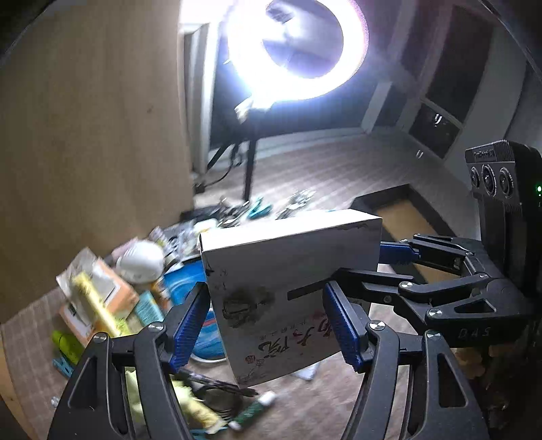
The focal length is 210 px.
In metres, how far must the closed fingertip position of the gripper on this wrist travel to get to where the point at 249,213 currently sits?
0.267

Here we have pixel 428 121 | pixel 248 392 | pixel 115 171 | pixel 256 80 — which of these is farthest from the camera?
pixel 428 121

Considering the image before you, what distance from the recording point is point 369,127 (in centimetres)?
88.5

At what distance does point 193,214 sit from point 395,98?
1358 millimetres

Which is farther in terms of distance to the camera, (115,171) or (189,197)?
(189,197)

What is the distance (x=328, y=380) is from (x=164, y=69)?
0.477m

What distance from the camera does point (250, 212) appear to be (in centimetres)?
38.6

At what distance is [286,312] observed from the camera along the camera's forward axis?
11.2cm

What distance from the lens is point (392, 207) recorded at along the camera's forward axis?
0.507 m

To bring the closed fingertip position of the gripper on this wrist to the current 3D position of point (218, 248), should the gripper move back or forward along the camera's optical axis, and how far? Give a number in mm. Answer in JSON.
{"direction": "back", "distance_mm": 37}

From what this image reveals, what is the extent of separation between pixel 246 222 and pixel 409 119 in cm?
162.2

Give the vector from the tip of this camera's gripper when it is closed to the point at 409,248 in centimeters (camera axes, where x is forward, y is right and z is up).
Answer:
(1.1, 11.6, 1.9)

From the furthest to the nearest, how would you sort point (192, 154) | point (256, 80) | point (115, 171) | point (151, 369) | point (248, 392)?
1. point (192, 154)
2. point (256, 80)
3. point (115, 171)
4. point (248, 392)
5. point (151, 369)

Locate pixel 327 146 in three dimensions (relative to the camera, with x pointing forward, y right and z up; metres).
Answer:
(0.682, 0.211, 0.298)

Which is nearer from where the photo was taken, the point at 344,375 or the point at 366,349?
the point at 366,349

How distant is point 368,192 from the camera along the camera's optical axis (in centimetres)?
53.9

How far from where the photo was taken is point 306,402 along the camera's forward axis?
19.8 centimetres

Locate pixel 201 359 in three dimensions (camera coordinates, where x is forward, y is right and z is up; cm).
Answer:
(21.4, -8.3, -16.3)

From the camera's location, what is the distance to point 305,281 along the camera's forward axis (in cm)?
11.2

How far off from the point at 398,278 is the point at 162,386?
0.405ft

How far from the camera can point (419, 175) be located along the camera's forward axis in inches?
30.14

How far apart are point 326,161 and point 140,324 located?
61.7cm

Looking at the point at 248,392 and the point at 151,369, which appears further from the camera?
the point at 248,392

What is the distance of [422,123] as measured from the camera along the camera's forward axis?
111.7 centimetres

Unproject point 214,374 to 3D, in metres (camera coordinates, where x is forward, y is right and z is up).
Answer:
(0.208, -0.067, -0.181)

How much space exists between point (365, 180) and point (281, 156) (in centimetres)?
27.0

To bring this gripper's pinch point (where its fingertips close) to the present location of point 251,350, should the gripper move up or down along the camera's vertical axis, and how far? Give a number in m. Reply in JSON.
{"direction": "down", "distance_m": 0.040}
